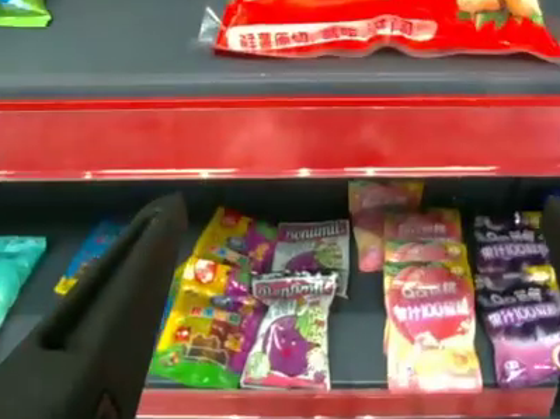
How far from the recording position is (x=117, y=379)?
0.09m

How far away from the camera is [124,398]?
89mm

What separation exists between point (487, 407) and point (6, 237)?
671 mm

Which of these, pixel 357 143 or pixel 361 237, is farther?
pixel 361 237

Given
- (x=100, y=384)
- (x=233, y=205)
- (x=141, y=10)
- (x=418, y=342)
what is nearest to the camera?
(x=100, y=384)

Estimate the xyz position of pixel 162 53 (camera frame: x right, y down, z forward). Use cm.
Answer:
(-6.8, -9.0, 28.2)

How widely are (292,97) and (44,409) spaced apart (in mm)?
209

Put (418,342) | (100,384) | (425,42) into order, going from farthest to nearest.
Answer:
(418,342) > (425,42) > (100,384)

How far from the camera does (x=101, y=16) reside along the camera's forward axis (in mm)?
320

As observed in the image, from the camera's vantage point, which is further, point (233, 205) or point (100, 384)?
point (233, 205)

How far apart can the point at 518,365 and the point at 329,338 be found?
228mm

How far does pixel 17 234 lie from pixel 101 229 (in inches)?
4.87

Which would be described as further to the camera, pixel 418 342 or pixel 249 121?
pixel 418 342

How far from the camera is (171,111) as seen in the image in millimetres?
271

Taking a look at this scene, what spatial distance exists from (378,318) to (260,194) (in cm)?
25.3

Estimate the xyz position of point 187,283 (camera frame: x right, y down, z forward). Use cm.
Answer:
(-11.8, 9.7, 60.8)

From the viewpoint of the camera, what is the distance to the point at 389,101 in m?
0.25

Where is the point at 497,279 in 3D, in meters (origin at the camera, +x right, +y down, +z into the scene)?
(0.291, 0.094, 0.587)

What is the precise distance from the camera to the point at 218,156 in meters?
0.30

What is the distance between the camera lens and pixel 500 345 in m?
0.53

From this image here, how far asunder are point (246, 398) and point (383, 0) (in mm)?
451

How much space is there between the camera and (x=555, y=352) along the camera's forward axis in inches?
20.20

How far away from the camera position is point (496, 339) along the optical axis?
1.746ft
